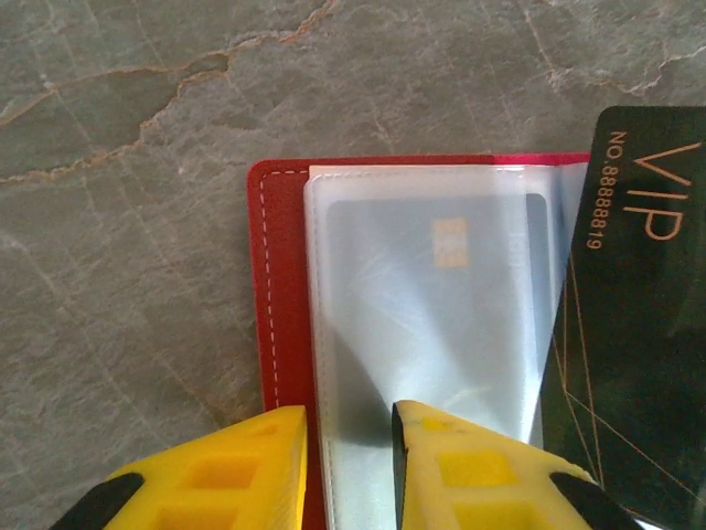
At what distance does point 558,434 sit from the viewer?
0.093 meters

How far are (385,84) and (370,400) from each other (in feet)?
0.242

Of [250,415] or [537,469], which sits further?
[250,415]

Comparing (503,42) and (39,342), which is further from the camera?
(503,42)

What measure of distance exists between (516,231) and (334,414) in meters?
0.057

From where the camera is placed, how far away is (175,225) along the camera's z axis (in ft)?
0.309

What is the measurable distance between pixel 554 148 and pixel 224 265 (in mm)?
89

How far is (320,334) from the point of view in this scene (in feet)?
0.299

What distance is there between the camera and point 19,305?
8.8 cm

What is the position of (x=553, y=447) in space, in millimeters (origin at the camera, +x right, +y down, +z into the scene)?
(45, 40, 94)

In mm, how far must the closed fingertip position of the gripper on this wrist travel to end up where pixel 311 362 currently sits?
17

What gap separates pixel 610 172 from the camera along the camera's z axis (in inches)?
3.56

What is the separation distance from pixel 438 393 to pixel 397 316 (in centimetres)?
2.0

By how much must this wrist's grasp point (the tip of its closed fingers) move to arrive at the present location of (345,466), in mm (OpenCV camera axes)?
(-2, 9, 0)

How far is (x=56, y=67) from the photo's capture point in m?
0.091

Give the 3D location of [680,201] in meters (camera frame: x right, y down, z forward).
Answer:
(0.066, -0.013, 0.085)

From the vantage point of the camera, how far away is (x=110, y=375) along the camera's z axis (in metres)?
0.091

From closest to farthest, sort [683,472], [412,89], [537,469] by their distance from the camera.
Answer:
1. [537,469]
2. [683,472]
3. [412,89]

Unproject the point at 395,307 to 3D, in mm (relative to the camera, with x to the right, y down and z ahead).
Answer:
(10, 9, 93)

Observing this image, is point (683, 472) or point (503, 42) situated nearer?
point (683, 472)

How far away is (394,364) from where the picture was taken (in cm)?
9.4

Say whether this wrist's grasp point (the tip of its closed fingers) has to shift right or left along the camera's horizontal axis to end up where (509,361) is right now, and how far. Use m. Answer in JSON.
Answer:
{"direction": "right", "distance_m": 0.036}

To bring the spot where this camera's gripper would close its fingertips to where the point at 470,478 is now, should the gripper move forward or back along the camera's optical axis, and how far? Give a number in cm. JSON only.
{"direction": "back", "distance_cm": 2.4}

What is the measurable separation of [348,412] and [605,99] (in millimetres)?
106

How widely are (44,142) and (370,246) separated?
71mm

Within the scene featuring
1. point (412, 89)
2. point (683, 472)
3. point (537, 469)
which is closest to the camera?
point (537, 469)

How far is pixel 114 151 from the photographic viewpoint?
9.2cm
